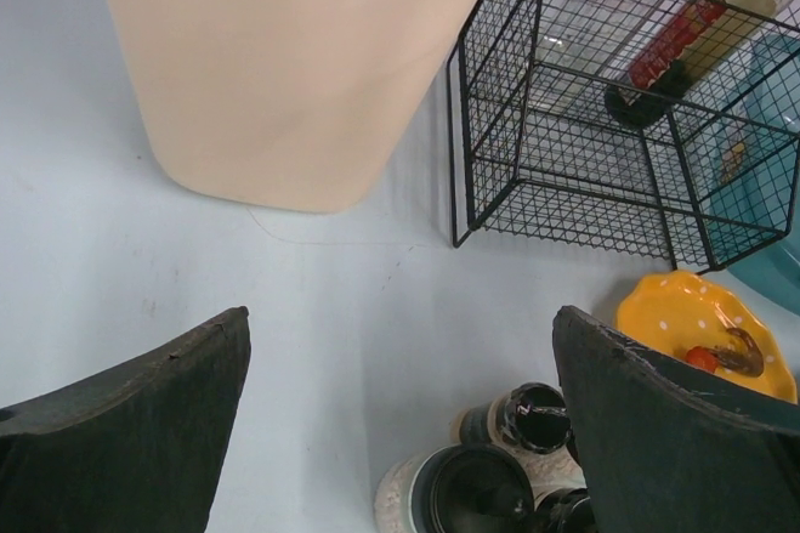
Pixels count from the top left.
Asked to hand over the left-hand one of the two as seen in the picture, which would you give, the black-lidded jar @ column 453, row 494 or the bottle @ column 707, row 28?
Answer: the black-lidded jar
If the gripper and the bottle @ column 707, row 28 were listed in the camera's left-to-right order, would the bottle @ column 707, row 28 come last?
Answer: yes
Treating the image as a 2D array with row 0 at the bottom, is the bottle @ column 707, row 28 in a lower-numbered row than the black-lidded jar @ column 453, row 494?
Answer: no
